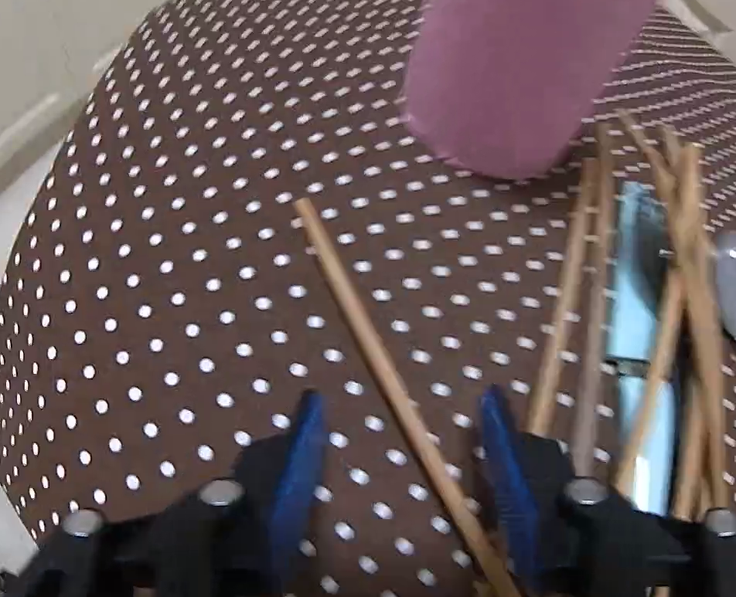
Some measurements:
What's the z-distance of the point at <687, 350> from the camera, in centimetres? 14.4 centimetres
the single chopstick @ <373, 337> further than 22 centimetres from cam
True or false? false
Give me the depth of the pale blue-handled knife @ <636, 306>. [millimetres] 154 millimetres
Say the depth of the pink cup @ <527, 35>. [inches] 4.9 inches
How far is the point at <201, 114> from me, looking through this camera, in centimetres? 16.7 centimetres
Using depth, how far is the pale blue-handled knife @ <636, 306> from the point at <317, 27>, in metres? 0.191 metres
